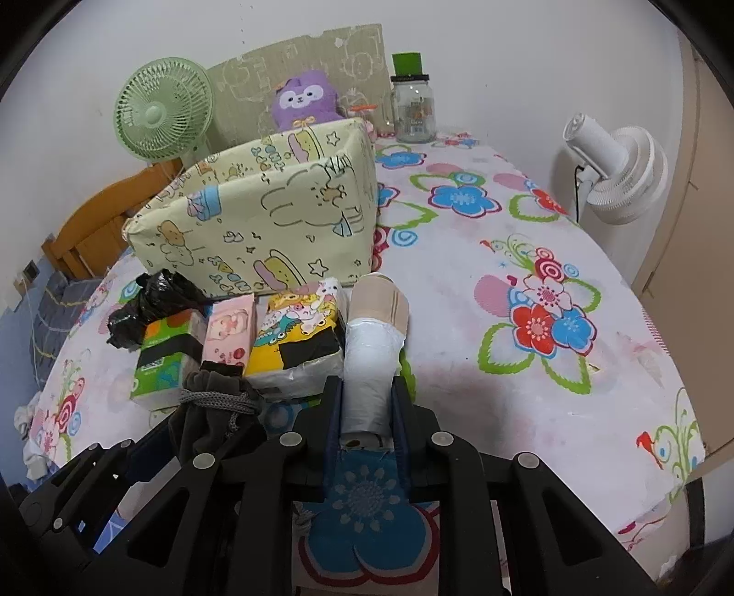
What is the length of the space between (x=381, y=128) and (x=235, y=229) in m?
0.515

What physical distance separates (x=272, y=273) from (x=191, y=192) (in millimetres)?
163

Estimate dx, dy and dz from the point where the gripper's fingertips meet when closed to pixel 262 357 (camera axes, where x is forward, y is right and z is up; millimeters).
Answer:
(8, -54, 14)

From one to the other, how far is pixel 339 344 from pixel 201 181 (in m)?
0.271

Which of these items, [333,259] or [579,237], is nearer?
[333,259]

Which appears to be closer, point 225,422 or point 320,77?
point 225,422

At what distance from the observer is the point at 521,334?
0.160 meters

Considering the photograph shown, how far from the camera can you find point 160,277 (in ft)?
0.572

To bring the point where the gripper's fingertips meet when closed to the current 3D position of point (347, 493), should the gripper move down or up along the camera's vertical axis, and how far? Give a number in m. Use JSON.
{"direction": "down", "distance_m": 0.050}

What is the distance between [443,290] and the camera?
0.196m

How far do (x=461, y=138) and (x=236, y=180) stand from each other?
504 mm

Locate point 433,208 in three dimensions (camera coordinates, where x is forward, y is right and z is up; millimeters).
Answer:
(275, 72, 110)

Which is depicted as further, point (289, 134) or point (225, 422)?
point (289, 134)

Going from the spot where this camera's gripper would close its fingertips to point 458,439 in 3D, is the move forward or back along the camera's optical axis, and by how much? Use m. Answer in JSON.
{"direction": "back", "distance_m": 0.052}

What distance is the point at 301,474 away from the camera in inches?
2.65

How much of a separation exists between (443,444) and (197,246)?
0.198m

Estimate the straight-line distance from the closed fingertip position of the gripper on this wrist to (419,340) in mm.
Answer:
57

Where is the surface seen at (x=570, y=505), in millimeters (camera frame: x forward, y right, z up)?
(44, 51, -48)

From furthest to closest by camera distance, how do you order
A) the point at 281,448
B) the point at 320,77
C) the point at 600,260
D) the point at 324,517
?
the point at 320,77 → the point at 600,260 → the point at 324,517 → the point at 281,448

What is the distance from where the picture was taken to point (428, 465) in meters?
0.072

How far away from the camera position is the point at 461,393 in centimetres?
14.4

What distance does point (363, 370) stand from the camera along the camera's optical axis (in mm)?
119

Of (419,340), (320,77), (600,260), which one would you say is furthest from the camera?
(320,77)

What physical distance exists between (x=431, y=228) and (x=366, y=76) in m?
0.499

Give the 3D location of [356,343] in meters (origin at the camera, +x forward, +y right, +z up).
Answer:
(0.131, -0.004, -0.014)

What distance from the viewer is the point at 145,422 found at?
0.154 meters

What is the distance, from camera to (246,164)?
26.6cm
